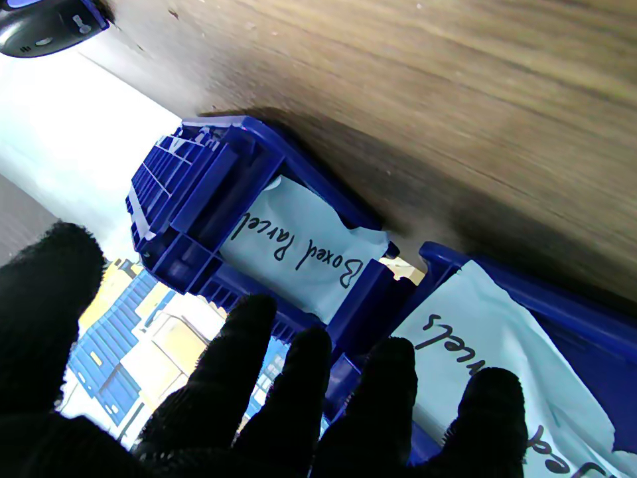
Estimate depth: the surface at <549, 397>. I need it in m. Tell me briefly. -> Close to 0.193 m.
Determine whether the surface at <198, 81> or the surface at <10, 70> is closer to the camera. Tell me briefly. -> The surface at <198, 81> is closer.
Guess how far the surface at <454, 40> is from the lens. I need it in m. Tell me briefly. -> That's 0.106 m.
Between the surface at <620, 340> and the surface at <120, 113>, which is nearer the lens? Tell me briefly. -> The surface at <620, 340>, I think.
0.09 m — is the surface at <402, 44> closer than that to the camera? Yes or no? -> No
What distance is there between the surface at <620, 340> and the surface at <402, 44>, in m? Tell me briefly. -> Roughly 0.160 m in a straight line.
